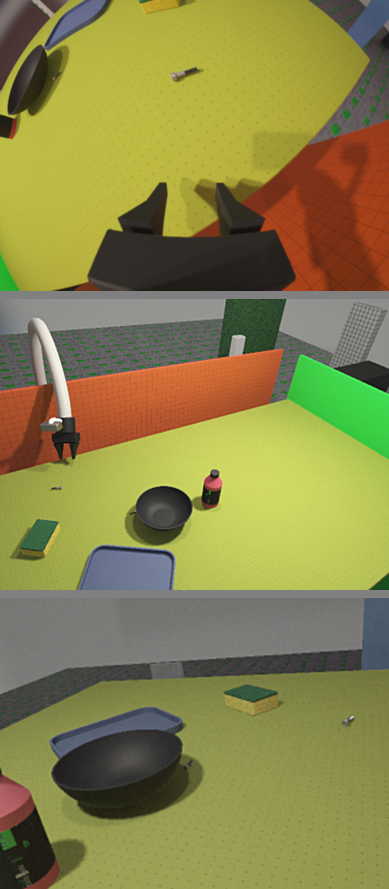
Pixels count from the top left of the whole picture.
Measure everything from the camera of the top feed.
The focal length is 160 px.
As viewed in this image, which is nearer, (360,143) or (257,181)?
(257,181)

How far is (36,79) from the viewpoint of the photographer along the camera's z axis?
0.184m

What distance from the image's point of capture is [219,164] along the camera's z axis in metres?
0.162

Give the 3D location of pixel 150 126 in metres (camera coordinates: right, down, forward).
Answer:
(-0.050, -0.022, 0.178)

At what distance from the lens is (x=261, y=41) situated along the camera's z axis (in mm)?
174

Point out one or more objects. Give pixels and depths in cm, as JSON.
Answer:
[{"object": "bolt", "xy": [182, 73], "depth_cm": 17.2}, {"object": "tray", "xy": [75, 19], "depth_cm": 25.7}, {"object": "bowl", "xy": [33, 83], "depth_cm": 18.2}]

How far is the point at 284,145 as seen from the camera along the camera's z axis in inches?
6.06

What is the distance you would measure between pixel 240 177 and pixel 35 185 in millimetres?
375

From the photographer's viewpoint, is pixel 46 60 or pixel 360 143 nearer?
pixel 46 60

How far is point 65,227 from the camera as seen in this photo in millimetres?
180

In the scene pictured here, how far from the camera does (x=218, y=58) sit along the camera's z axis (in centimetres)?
17.8

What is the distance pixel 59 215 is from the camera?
18.4 cm

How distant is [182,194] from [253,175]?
0.076m

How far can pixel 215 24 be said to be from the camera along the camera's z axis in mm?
187

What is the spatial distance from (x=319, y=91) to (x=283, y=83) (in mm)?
54

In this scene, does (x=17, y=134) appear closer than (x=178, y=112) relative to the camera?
No

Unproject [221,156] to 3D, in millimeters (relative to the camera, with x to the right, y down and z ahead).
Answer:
(27, 11, 162)

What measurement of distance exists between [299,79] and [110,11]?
394 mm
